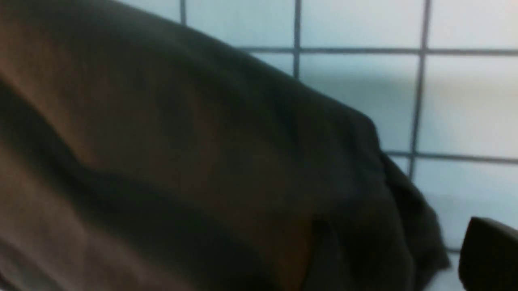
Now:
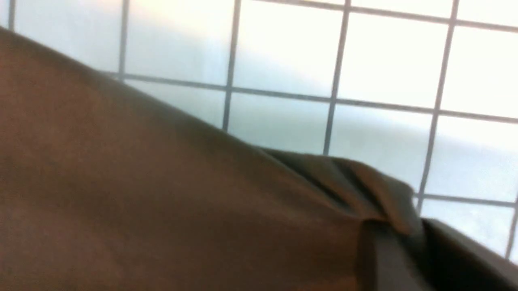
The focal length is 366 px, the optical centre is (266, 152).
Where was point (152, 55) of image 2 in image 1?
out of view
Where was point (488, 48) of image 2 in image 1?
out of view
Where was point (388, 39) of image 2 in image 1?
out of view
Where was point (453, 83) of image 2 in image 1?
out of view
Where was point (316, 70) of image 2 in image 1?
out of view
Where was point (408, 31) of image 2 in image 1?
out of view
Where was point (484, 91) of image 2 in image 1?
out of view
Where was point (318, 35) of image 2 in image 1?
out of view
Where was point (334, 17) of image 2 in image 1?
out of view
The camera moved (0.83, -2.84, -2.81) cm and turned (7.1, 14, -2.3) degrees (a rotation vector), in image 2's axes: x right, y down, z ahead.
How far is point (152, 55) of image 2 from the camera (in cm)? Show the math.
In image 1: out of view, so can't triangulate
Depth by eye ≈ 18.4 cm
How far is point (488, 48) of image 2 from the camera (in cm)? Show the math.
In image 1: out of view, so can't triangulate
Depth by eye ≈ 18.7 cm
